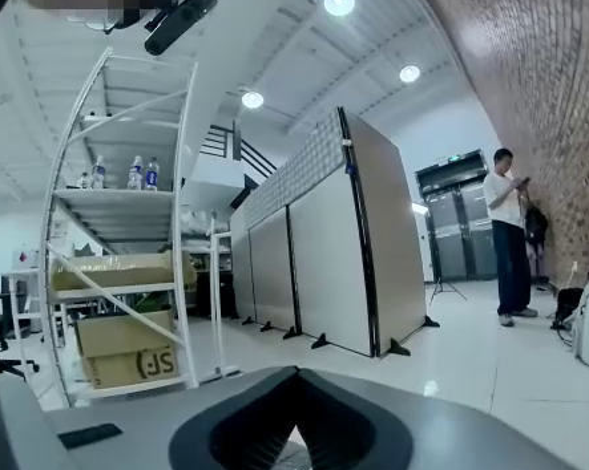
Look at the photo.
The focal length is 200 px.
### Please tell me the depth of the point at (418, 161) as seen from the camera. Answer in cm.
496.9

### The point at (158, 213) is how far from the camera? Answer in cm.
100.2

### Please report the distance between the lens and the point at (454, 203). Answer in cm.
429.1

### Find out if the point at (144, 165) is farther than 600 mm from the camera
Yes

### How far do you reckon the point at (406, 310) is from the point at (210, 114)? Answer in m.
2.678

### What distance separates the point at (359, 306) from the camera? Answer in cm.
117.2

